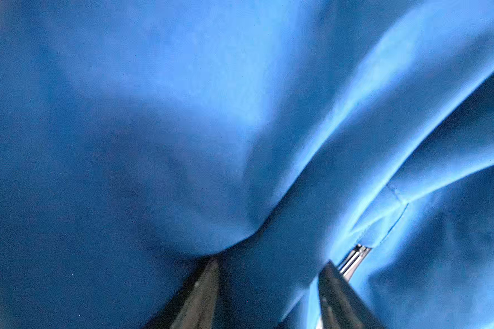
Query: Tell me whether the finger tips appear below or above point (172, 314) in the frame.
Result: above
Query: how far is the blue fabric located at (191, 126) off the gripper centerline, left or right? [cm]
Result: 2.7cm to the left
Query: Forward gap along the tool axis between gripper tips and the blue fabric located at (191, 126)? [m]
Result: about 0.005m
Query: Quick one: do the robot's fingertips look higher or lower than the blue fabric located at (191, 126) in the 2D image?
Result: lower
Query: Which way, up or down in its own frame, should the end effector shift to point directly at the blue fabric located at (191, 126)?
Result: up
